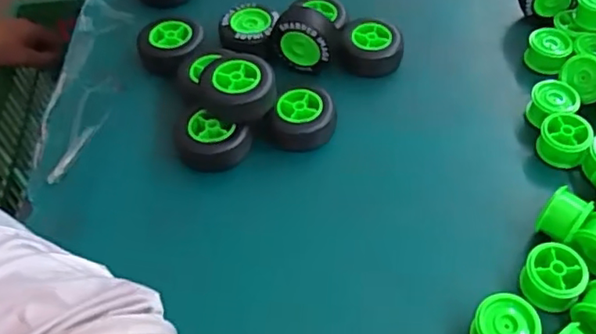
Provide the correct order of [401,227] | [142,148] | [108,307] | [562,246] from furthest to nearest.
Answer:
[142,148] → [401,227] → [562,246] → [108,307]

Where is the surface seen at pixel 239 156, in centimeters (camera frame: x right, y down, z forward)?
(-3.7, -0.8, 40.6)

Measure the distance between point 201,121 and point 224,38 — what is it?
0.302 ft

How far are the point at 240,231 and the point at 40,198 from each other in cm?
12.8

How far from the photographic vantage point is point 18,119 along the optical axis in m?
0.971

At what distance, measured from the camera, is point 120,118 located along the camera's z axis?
439 millimetres

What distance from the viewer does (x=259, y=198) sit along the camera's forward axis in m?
0.401

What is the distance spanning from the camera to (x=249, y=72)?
1.303 feet

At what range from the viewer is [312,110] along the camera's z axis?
40.3cm

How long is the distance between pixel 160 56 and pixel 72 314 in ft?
0.763

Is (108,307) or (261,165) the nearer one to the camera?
(108,307)

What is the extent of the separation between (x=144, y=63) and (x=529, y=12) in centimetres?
31.1

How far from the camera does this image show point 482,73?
0.455 meters

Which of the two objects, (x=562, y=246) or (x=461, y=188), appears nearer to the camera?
(x=562, y=246)

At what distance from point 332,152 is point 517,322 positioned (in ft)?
0.553

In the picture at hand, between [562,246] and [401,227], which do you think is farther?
[401,227]

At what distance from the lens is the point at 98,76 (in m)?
0.469

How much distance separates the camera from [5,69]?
37.01 inches

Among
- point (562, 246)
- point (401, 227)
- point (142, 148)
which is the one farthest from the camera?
point (142, 148)

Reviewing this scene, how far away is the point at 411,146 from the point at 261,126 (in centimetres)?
10.5

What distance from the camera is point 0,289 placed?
0.282 metres

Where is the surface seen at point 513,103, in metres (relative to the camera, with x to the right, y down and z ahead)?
(0.167, -0.049, 0.439)

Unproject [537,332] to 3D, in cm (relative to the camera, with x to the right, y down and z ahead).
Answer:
(12.3, 8.5, 29.7)
